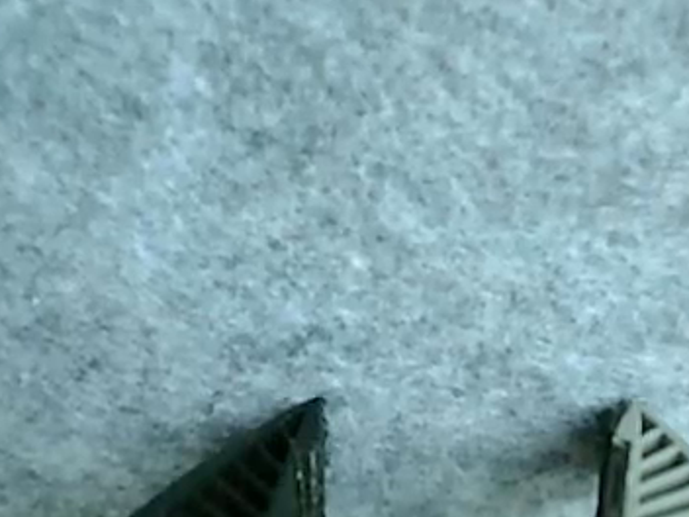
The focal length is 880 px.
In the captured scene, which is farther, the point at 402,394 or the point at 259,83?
the point at 402,394

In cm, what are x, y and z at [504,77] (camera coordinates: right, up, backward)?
(2.0, 2.3, -11.4)

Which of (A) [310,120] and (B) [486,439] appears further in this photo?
(B) [486,439]

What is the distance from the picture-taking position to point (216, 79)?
115 millimetres

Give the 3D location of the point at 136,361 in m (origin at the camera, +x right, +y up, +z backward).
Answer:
(-0.032, -0.016, -0.137)

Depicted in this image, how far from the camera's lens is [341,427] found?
0.465ft

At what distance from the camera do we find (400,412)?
14.0 cm

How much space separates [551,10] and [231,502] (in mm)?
73

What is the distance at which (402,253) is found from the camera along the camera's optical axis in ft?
0.415

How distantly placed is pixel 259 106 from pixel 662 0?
5.2 cm

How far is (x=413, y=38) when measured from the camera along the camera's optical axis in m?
0.112

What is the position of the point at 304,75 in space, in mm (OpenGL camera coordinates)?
(-5, 23, -115)

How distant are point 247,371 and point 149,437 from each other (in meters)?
0.021

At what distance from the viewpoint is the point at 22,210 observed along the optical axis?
125 millimetres

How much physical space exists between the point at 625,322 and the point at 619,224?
0.055ft

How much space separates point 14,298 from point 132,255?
0.78 inches

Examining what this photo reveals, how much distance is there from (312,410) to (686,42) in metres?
0.072

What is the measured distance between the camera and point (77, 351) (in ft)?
0.446

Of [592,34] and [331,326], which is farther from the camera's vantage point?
[331,326]

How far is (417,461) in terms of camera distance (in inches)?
5.69

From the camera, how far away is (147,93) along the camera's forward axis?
0.383 feet
